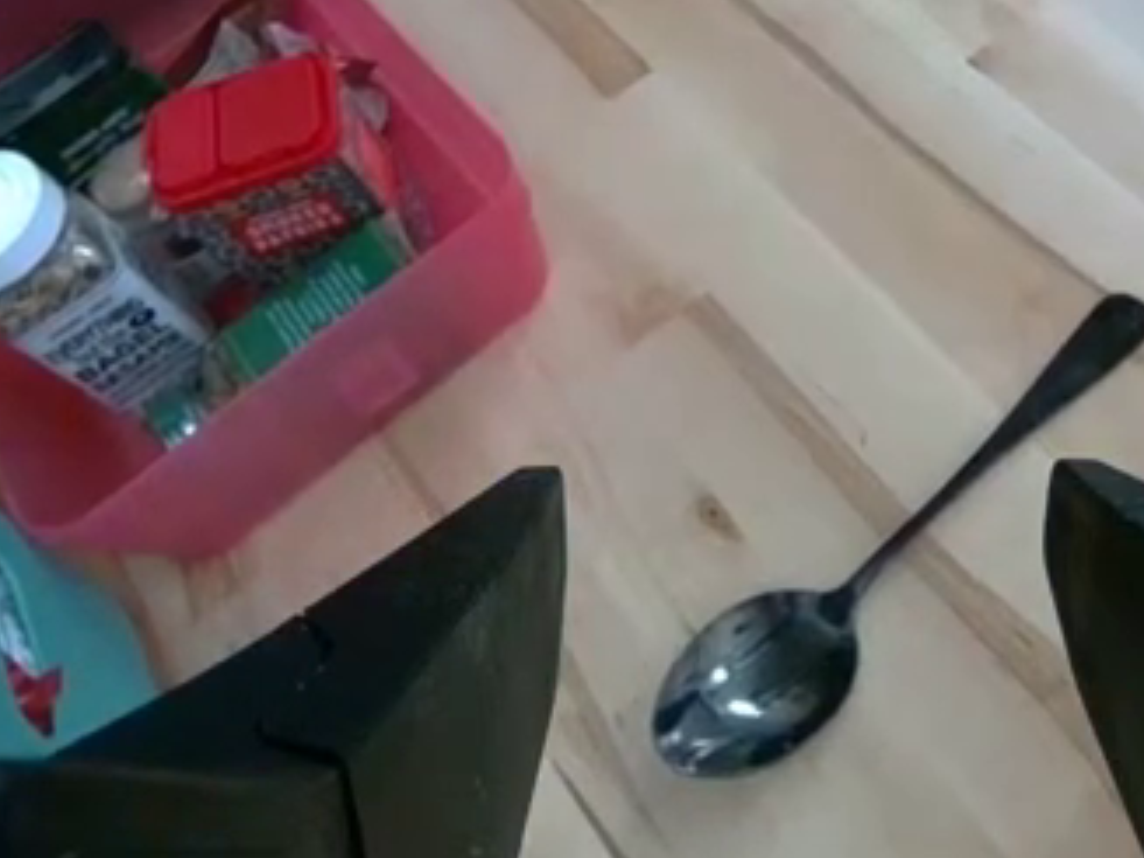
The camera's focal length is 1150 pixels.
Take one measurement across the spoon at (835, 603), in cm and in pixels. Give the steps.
Physical size ≈ 20.6 cm
Opposite edges: (672, 767), (1137, 302)
Apparent size = √((1137 - 672)² + (767 - 302)²) = 658 px
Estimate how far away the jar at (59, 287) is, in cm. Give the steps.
Physical size ≈ 4.9 cm
Opposite edges: (14, 346), (110, 221)
Apparent size = √((110 - 14)² + (346 - 221)²) = 158 px
Depth = focal length · physical size / apparent size = 1150 · 4.9 / 158 = 35.7 cm
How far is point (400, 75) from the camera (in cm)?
43.5
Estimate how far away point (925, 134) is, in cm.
42.1
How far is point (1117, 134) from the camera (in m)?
0.405
